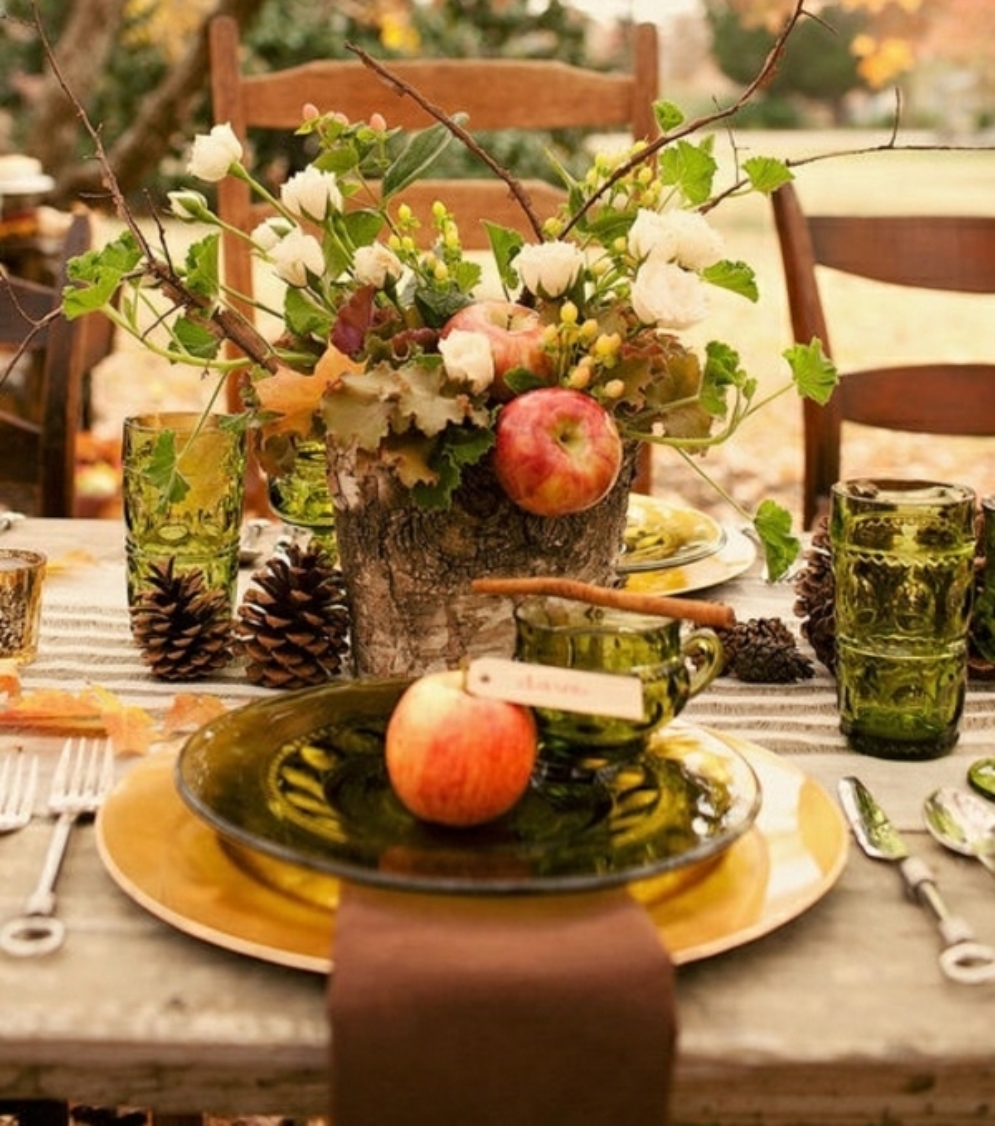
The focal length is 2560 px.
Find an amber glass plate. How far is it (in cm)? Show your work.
Pixel: (375, 841)
Opposite edges: (176, 776), (748, 826)
Span in the image = sqrt((748 - 176)^2 + (826 - 776)^2) = 574 px
Real span: about 25.8 cm
Depth = focal length * real span / span in the image = 2560 * 25.8 / 574 = 115.1 cm
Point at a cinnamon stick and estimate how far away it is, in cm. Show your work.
Pixel: (611, 599)
Opposite edges: (475, 579), (733, 616)
Span in the image = sqrt((733 - 475)^2 + (616 - 579)^2) = 261 px
Real span: about 12.1 cm
Depth = focal length * real span / span in the image = 2560 * 12.1 / 261 = 118.7 cm
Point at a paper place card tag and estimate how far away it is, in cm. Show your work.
Pixel: (556, 687)
Opposite edges: (466, 674), (642, 700)
Span in the image = sqrt((642 - 466)^2 + (700 - 674)^2) = 178 px
Real span: about 7.8 cm
Depth = focal length * real span / span in the image = 2560 * 7.8 / 178 = 112.2 cm
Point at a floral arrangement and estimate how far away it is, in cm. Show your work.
Pixel: (436, 320)
Opposite edges: (72, 281), (821, 354)
Span in the image = sqrt((821 - 72)^2 + (354 - 281)^2) = 753 px
Real span: about 39.2 cm
Depth = focal length * real span / span in the image = 2560 * 39.2 / 753 = 133.3 cm
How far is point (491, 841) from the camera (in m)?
1.116
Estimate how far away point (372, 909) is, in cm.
105.4
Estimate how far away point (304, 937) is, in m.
1.063
